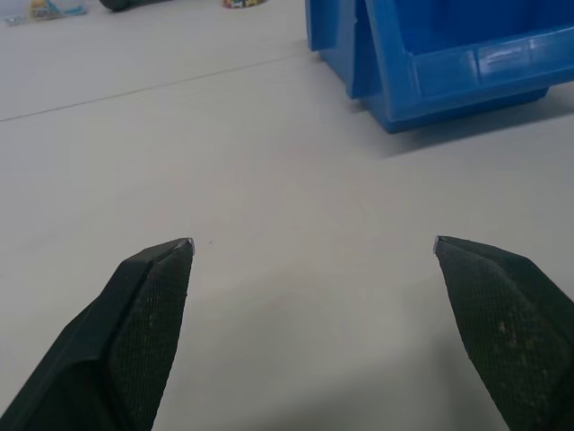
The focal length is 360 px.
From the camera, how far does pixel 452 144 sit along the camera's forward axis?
19.0 cm

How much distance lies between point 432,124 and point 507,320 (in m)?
0.16

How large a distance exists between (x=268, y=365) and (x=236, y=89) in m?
0.22

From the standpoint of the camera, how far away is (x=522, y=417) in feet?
0.21

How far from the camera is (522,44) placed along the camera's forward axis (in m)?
0.17

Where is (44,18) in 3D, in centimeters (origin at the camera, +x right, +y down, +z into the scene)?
(-35.4, -29.0, 50.9)

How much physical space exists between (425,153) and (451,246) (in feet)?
0.35

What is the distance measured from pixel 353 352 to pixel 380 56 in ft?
0.42

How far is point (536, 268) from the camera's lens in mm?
72

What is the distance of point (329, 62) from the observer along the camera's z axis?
0.27 metres

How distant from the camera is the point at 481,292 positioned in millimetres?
79

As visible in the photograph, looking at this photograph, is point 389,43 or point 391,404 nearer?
point 391,404

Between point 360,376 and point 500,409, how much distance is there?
1.61 inches

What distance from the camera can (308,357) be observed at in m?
0.11

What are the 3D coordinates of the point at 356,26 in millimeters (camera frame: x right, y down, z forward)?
(35, -96, 176)

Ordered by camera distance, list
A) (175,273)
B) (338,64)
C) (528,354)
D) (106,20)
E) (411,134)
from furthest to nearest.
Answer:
1. (106,20)
2. (338,64)
3. (411,134)
4. (175,273)
5. (528,354)

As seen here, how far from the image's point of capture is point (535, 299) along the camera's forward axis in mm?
64

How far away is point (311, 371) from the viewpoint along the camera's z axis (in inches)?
4.24

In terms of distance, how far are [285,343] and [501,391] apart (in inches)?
2.39

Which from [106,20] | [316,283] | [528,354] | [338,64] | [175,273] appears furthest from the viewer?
[106,20]

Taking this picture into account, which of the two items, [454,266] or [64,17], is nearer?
[454,266]

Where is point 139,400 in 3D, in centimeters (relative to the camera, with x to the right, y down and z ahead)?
(-2.8, 3.4, 6.6)
